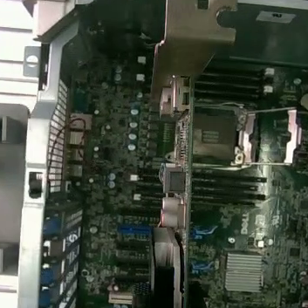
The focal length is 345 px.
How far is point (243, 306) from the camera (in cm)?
41.4
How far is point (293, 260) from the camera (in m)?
0.41
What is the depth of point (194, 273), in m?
0.41
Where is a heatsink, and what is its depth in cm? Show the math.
Position in the image: (244, 270)
Opposite edges: (242, 291), (245, 252)
Size in pixels = √((245 − 242)² + (291 − 252)²) = 39 px
Physical size ≈ 4.7 cm
Distance from the camera = focal length × physical size / size in pixels = 345 × 4.7 / 39 = 41.6 cm
